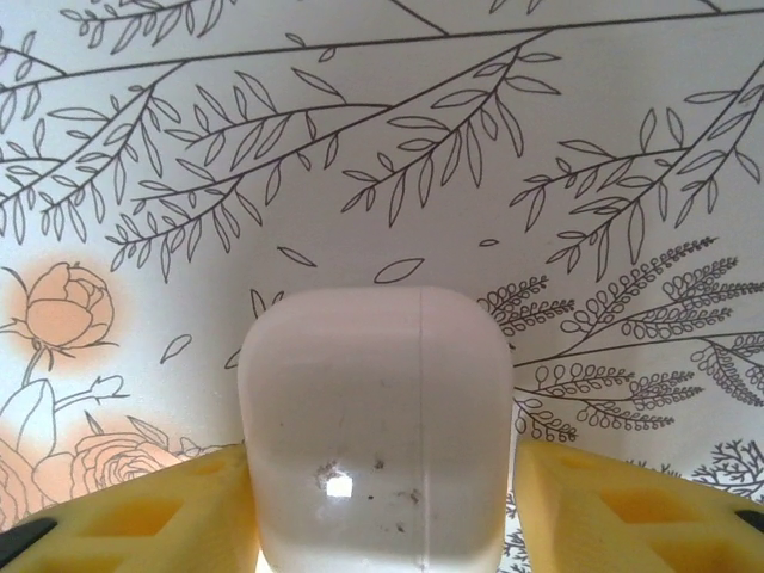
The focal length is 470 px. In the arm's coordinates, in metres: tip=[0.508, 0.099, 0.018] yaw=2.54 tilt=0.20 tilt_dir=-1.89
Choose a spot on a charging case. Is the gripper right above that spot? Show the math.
Charging case: pixel (375, 390)
Spot straight below the gripper: (391, 463)
Gap right in the image ≈ -0.001 m
Gap up in the image ≈ 0.026 m
Image right, in the arm's axes = (cos(yaw), sin(yaw)) = (cos(2.54), sin(2.54)) = (-0.824, 0.566)
Image up, in the arm's axes = (-sin(yaw), cos(yaw)) = (-0.566, -0.824)
Move = gap right × image right + gap up × image up = -0.001 × (-0.824, 0.566) + 0.026 × (-0.566, -0.824) = (-0.014, -0.022) m
Goal = tip + move = (0.508, 0.099) + (-0.014, -0.022) = (0.494, 0.077) m
Distance to move = √((-0.014)² + (-0.022)²) = 0.026 m
Lined up (within 0.02 m)? 0.026 ≥ 0.02, so no
